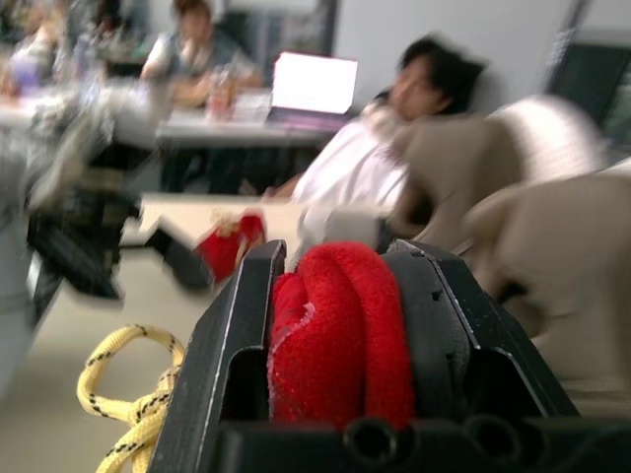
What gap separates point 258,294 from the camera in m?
0.07

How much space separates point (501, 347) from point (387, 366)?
0.059 ft

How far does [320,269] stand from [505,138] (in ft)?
0.65

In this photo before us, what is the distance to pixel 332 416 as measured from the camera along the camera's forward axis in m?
0.06

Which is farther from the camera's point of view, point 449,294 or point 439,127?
point 439,127

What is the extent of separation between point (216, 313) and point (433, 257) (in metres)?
0.04

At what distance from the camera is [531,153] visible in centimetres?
21.8

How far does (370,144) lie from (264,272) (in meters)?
0.99

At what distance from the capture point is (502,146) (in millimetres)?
222

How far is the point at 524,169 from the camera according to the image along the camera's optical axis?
0.724 ft

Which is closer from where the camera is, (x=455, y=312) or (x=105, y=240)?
(x=455, y=312)

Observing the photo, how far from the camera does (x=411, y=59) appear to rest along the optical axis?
99.4cm

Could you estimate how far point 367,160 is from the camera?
100.0cm

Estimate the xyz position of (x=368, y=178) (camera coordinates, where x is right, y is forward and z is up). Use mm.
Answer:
(136, 1002, 147)

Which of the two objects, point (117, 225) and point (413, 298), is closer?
point (413, 298)

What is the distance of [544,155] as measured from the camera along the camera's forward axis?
21.7 centimetres

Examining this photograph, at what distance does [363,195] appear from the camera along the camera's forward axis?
1.01m

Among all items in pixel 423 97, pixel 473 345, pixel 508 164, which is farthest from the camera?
pixel 423 97

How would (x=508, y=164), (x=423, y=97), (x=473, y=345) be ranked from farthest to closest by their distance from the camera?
(x=423, y=97) > (x=508, y=164) > (x=473, y=345)

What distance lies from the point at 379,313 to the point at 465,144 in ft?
0.62

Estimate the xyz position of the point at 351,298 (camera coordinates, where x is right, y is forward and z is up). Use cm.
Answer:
(0.6, 6.6, -1.1)

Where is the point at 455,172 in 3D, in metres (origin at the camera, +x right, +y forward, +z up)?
(0.083, 0.225, 0.037)

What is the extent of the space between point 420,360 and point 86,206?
26.3 centimetres
